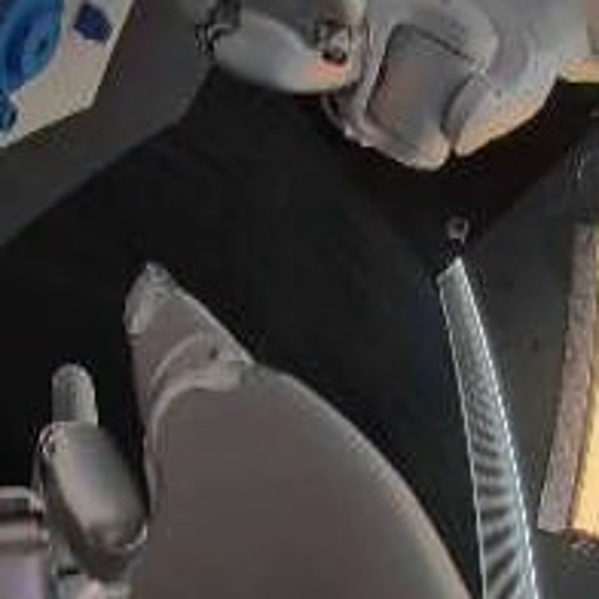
If I'm looking through this camera, how far away is point <74, 108>? Tell me briefly.
=> Point <74, 108> sits about 343 mm away.
Between point <25, 108> and point <444, 212>, which is further from where the shot was taken? Tell me briefly.
=> Farther: point <444, 212>
Give me the range from the camera to point <450, 239>. Tell me briefly.
=> 2873 mm or so.
Which one is closer to the lens, point <74, 145> or point <35, 13>, in this image? Tell me briefly.
=> Pretty sure it's point <35, 13>.
Give me the depth of point <135, 53>. Tell me briefly.
=> About 411 mm from the camera.
Tell me how far it is between point <444, 212> and point <74, 145>. Tell me briefly.
=> Roughly 2711 mm in a straight line.
Using depth, how far is point <25, 108> from point <74, 108>? Tell me briefly.
=> 87 mm
